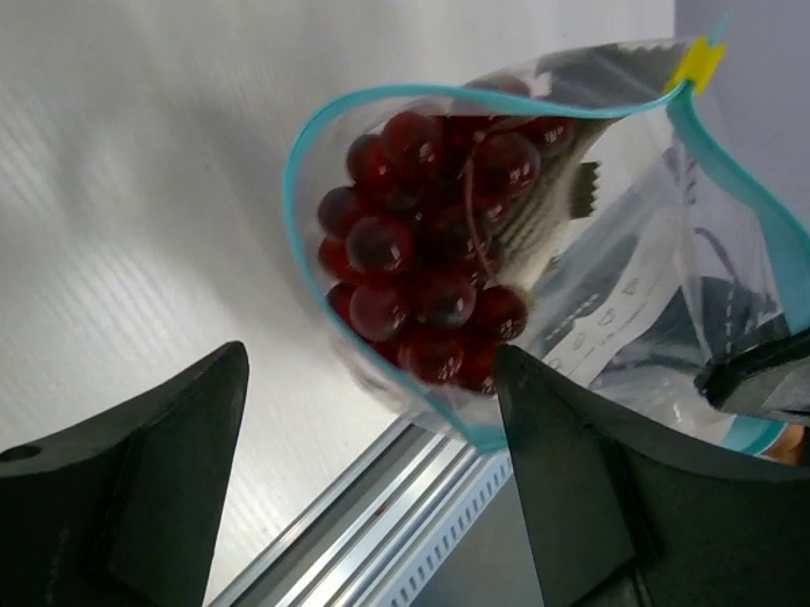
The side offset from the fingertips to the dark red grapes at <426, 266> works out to 0.6 inches to the right.
